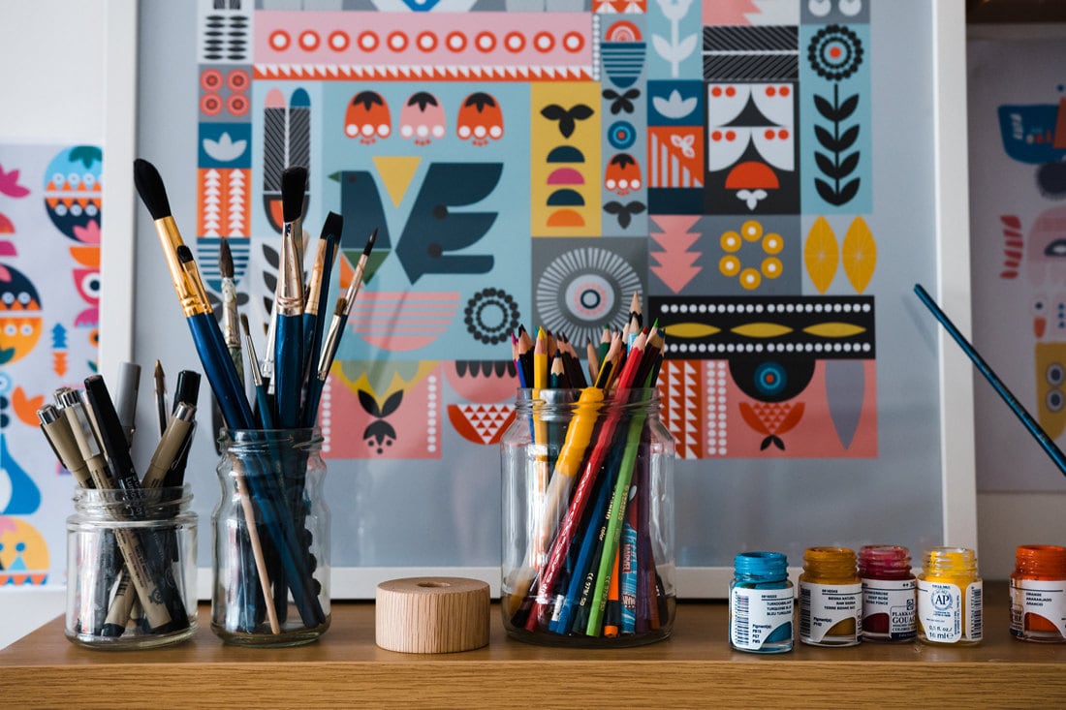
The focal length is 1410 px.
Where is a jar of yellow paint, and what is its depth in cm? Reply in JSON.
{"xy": [950, 597], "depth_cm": 73.8}
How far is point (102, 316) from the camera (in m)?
0.884
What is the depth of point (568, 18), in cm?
90.3
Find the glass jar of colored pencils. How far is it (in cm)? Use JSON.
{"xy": [587, 519], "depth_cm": 74.7}
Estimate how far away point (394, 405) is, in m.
0.889
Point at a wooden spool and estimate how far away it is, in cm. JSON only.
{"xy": [432, 614], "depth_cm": 73.1}
